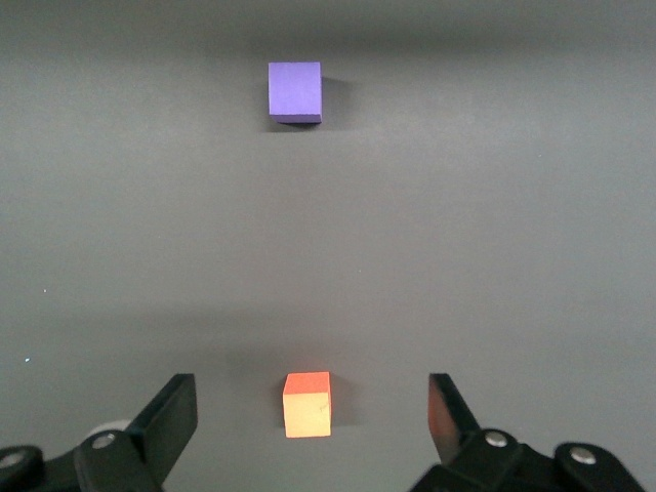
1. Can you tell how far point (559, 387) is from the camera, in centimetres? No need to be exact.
About 59 centimetres.
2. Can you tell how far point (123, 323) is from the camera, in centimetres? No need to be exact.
About 58 centimetres.
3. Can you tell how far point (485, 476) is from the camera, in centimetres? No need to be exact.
About 9 centimetres.
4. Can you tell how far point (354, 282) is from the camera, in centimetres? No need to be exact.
About 57 centimetres.
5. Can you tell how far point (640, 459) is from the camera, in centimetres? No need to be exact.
About 60 centimetres.
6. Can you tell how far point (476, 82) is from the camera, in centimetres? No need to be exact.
About 53 centimetres.
